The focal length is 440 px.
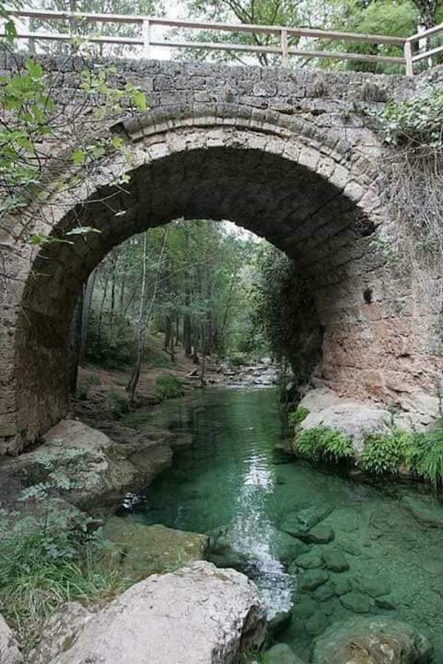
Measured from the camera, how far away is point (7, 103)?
195 cm

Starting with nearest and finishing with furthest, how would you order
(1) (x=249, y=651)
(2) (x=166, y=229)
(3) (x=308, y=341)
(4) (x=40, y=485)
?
(1) (x=249, y=651), (4) (x=40, y=485), (3) (x=308, y=341), (2) (x=166, y=229)

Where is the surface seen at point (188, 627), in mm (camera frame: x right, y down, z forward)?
(-133, 1201, 1794)

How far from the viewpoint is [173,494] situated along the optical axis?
5125 millimetres

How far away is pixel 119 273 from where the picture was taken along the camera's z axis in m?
12.9

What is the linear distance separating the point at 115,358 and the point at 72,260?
929 cm

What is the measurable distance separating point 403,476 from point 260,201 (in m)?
4.41

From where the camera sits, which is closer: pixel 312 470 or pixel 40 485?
pixel 40 485

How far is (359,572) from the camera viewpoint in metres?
3.40

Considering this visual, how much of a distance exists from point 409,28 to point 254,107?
16.0 feet

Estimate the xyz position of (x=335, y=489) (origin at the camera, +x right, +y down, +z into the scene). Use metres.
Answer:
(1.35, 1.86, 5.21)

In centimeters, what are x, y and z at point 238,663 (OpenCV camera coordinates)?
(8, 144, 191)

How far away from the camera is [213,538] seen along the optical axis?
12.8 feet

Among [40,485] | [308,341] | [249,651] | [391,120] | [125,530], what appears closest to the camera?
[249,651]

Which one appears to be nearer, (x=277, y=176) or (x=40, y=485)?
(x=40, y=485)

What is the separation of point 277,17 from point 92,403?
1202 centimetres

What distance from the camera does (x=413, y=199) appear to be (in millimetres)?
5598

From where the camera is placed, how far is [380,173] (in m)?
5.77

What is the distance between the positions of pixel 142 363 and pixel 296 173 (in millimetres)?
11924

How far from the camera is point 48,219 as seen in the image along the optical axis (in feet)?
15.9

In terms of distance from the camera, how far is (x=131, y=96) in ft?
8.11

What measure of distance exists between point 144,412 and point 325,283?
218 inches

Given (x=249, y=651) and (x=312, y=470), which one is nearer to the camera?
(x=249, y=651)
